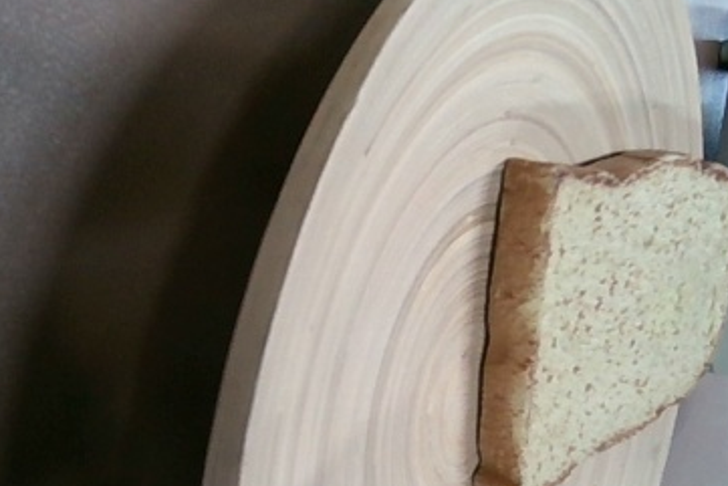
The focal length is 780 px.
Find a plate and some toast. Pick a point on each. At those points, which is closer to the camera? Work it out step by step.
Plate: pixel (364, 345), depth: about 19.1 cm
Toast: pixel (605, 325), depth: about 26.4 cm
Depths: 19.1 < 26.4
Answer: plate
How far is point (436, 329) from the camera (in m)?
0.224
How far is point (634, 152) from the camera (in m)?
0.276
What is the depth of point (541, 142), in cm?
24.3
